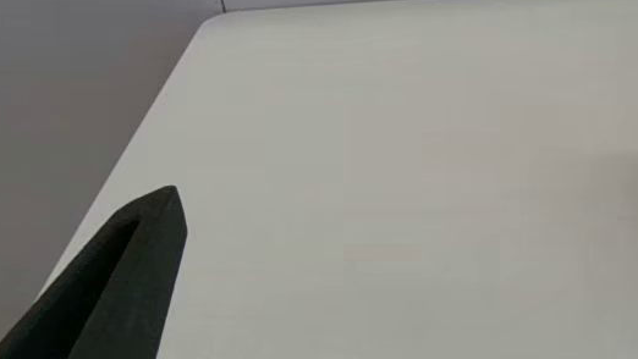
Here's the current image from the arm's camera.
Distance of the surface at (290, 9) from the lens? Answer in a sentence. I'd estimate 0.727 m.
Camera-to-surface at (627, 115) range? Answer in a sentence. Its depth is about 0.513 m.
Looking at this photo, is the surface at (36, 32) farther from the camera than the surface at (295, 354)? yes
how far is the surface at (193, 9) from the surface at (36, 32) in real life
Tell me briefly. Around 0.157 m, point to point.
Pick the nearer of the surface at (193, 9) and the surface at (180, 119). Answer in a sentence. That would be the surface at (180, 119).
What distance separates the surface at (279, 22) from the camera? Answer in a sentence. The depth is 0.711 m.
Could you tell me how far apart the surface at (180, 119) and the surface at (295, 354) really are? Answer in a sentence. That's roughly 0.260 m.
